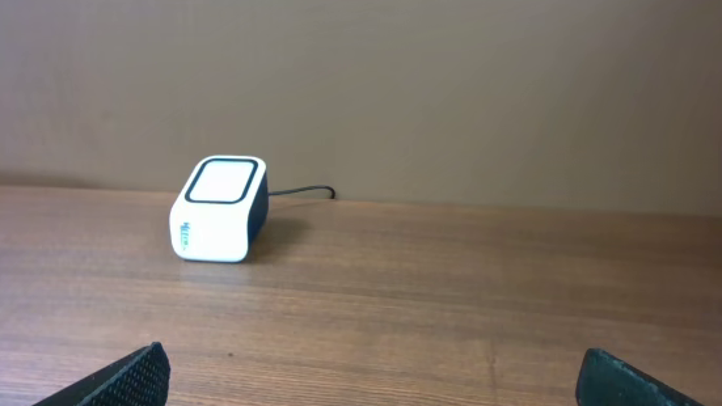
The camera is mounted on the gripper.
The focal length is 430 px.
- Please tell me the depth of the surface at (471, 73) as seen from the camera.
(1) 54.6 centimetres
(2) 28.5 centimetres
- 1
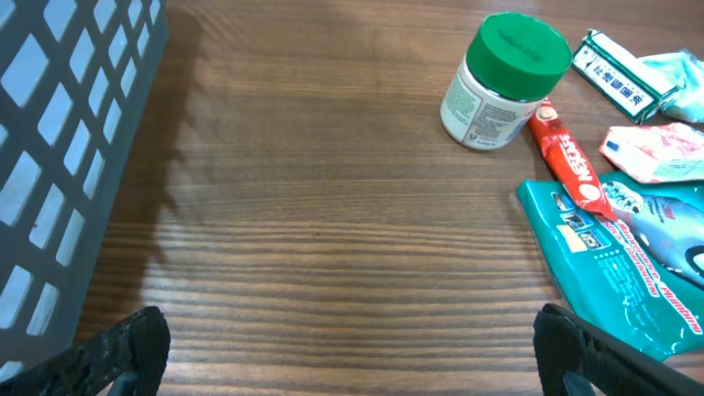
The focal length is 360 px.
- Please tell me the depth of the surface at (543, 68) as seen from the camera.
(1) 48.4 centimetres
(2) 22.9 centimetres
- 2
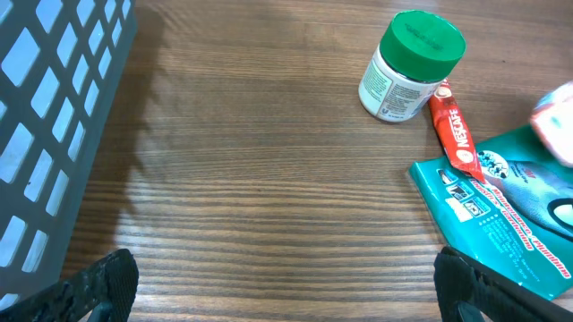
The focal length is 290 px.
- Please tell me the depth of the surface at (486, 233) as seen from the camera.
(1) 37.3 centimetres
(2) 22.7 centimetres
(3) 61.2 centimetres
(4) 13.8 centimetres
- 2
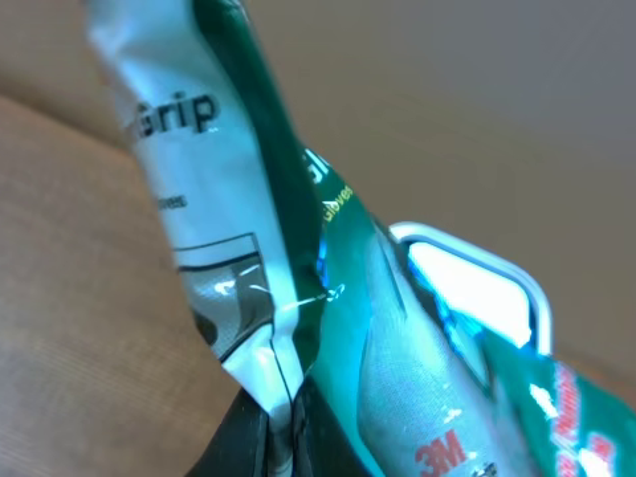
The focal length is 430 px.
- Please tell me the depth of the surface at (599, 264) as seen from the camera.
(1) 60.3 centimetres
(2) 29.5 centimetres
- 2
